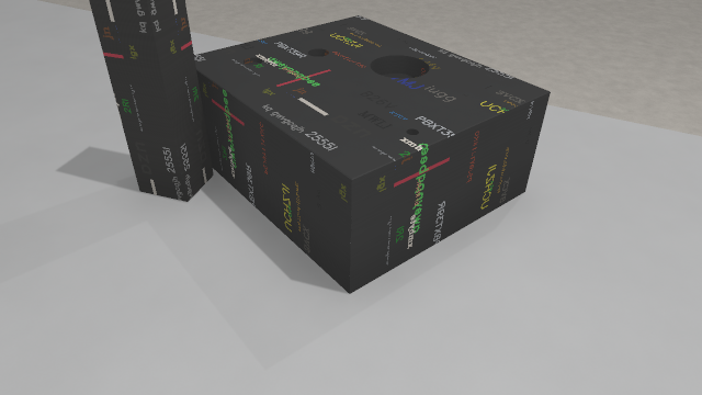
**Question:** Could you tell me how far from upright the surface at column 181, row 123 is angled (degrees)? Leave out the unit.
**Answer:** 0

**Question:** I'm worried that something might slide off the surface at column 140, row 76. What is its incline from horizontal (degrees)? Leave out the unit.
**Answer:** 90

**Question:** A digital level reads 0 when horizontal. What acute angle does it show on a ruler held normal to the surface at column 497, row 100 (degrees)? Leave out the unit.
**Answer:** 90

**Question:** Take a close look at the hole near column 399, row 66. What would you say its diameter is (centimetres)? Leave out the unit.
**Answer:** 4

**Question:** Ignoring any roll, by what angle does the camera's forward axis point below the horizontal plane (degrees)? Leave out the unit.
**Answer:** 36

